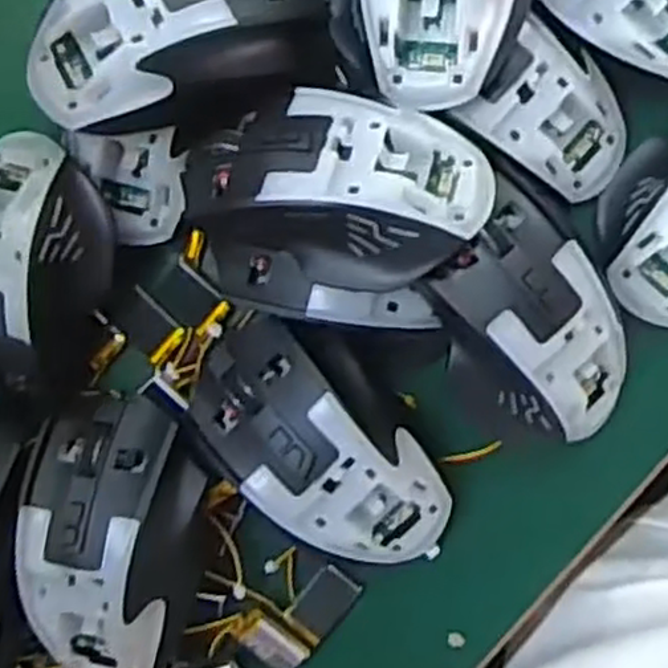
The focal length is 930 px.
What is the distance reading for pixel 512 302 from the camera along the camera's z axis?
1.126 ft

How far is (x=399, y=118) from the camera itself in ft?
1.095

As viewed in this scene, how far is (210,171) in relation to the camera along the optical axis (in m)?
0.350

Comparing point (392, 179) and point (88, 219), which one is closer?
point (392, 179)

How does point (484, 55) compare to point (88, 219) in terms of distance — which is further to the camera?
point (88, 219)

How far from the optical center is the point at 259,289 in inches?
15.07

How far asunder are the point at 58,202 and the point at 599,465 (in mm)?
247

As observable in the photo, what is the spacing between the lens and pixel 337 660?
0.417 meters

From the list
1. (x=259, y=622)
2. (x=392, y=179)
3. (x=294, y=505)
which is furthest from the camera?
(x=259, y=622)

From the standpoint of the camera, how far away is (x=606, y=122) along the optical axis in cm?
37.6

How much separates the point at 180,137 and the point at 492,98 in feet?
0.409

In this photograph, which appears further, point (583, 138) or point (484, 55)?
point (583, 138)

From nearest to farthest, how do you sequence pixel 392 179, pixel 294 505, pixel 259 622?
pixel 392 179, pixel 294 505, pixel 259 622

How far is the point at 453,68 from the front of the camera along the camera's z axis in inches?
13.31

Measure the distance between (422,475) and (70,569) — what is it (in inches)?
5.68

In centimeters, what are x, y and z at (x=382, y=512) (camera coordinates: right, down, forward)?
(2.0, 7.2, 38.4)

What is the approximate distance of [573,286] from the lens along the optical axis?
1.144 feet

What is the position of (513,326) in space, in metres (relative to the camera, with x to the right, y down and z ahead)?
(0.066, -0.003, 0.342)

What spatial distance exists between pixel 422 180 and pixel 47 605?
0.226 metres

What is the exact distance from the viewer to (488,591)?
0.410 m

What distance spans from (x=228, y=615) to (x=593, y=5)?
0.296 meters

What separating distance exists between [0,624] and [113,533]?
0.238 feet

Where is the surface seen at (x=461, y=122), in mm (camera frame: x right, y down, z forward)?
(49, -82, 352)
